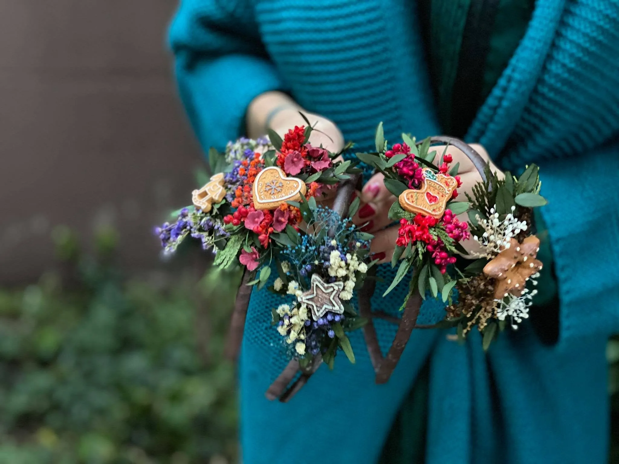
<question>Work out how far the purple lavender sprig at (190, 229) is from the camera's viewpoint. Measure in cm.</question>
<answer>73.5</answer>
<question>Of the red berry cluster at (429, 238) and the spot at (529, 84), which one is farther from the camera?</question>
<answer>spot at (529, 84)</answer>
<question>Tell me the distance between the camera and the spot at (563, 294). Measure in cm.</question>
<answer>82.1</answer>
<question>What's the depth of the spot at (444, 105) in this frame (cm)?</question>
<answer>87.1</answer>
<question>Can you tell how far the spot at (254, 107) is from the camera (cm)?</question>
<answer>92.8</answer>
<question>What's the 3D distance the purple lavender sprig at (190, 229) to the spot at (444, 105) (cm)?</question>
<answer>31.8</answer>
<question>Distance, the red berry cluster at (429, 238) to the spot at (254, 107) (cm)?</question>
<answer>35.0</answer>
